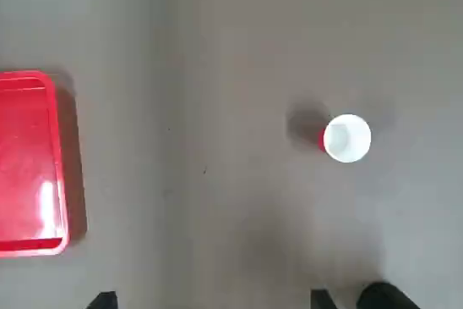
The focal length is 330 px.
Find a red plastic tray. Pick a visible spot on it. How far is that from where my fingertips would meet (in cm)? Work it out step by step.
Where the fingertips would meet: pixel (217, 292), depth ≈ 15.6 cm
Red plastic tray: pixel (15, 213), depth ≈ 62.0 cm
Ahead = object depth - fingertip depth = 62.0 - 15.6 = 46.4 cm
Right of the fingertips ≈ -41.1 cm
Down from the fingertips ≈ 1.4 cm
Distance = sqrt(ahead^2 + right^2 + down^2) = sqrt(46.4^2 + (-41.1)^2 + 1.4^2) = 62.0 cm
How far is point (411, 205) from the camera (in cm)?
60.6
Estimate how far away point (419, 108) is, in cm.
59.1
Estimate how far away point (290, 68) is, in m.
0.589
